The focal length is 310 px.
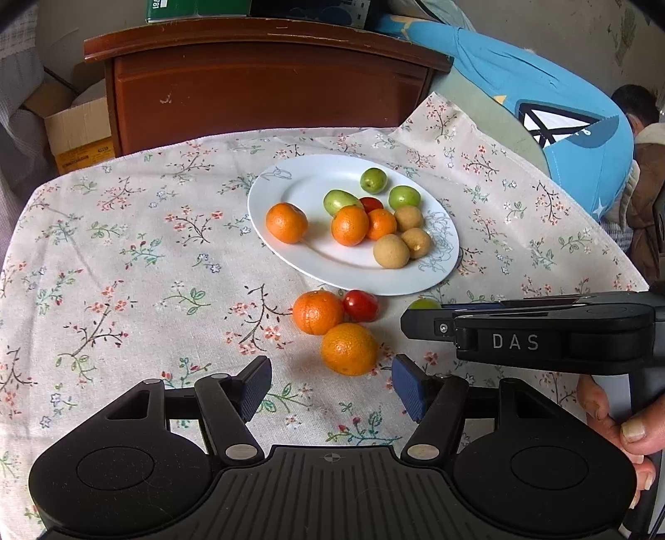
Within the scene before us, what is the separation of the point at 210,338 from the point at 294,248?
0.309 ft

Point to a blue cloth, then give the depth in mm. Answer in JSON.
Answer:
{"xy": [561, 108], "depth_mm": 246}

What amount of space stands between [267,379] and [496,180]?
388mm

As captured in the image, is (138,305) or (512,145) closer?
(138,305)

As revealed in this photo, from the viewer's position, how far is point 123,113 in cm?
25.6

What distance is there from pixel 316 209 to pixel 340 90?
0.211 m

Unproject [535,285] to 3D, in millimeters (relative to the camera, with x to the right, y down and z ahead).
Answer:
(226, -2, 295)

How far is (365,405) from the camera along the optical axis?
18.0 centimetres

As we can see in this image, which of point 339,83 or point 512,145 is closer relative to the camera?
point 512,145

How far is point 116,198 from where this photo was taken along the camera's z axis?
0.835 feet

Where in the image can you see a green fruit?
(424, 304)

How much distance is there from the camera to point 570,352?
0.082m

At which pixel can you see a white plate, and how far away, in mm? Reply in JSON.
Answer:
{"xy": [291, 187], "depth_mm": 298}

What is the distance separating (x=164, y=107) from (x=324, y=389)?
347mm

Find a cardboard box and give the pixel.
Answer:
[79,133]

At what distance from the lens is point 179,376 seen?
0.165m

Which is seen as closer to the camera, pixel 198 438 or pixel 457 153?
pixel 198 438

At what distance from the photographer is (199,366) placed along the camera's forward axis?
0.174m

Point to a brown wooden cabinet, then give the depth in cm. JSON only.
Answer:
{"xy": [266, 92], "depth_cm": 32.5}

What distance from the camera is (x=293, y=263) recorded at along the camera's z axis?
0.738 ft

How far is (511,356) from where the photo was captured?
103 millimetres

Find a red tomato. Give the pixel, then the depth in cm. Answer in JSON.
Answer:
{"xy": [360, 305], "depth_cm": 20.3}

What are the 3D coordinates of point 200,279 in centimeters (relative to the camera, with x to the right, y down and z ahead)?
(-9.9, -0.5, 21.6)
